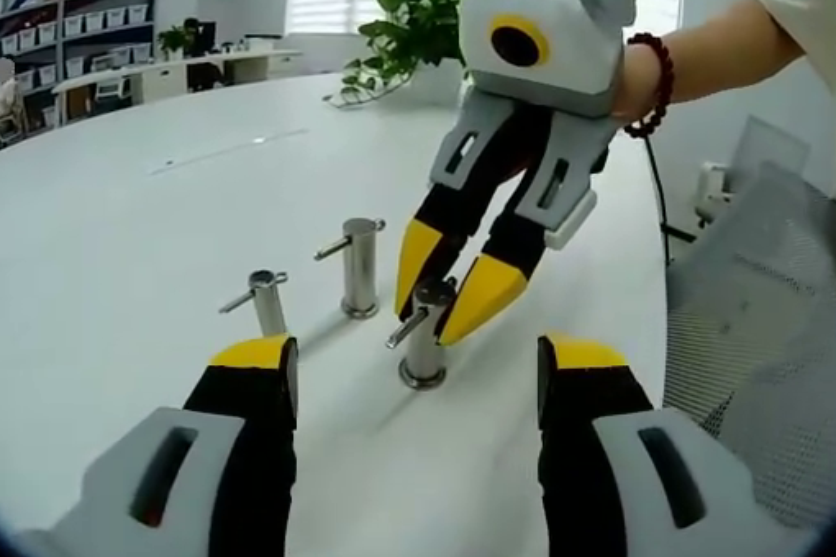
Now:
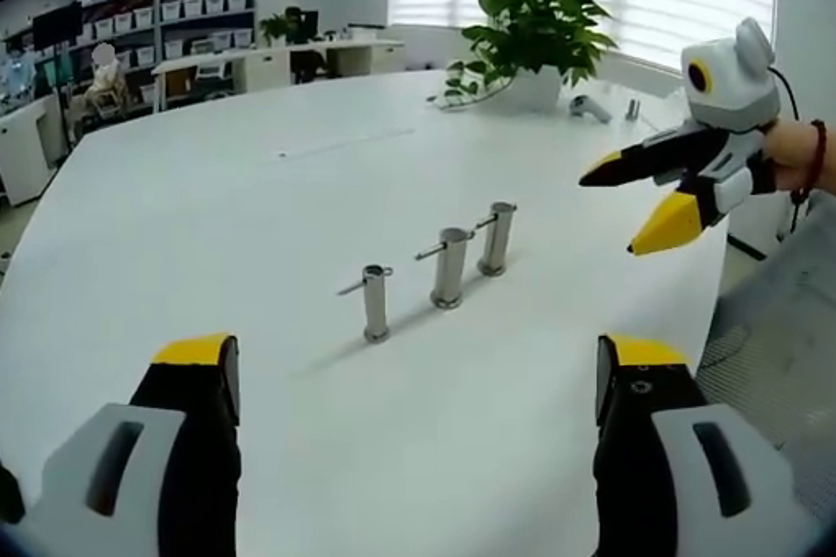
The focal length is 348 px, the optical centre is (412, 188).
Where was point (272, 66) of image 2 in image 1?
[169, 80]
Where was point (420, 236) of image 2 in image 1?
[321, 238]
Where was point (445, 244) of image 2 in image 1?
[349, 238]
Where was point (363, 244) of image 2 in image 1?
[253, 249]
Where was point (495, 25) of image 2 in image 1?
[394, 20]
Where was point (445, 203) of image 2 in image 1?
[347, 200]
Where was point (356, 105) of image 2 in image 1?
[249, 109]
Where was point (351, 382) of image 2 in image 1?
hidden
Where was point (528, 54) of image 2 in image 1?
[428, 47]
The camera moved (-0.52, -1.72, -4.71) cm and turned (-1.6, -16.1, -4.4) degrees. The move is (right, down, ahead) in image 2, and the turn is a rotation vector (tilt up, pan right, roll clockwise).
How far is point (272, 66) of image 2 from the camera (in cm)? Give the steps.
Same point in image 1: (169, 80)
Lens distortion: too large to triangulate
Depth ≈ 268.2 cm
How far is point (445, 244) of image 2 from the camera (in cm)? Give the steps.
Same point in image 1: (349, 238)
Lens distortion: small
Without the rotation = (349, 238) rotated by (1.6, 16.1, 4.4) degrees = (444, 226)
Disparity in y = 226 - 244 = -18 px
Pixels from centre = 226 - 188 = 38 px
Depth = (focal length × move down - pixels from centre × move ahead) / disparity = (348 × (-1.72) - 38 × (-4.71)) / (-18) = (-598.56 - (-178.98)) / (-18) = -419.58 / (-18) = 23.3 cm
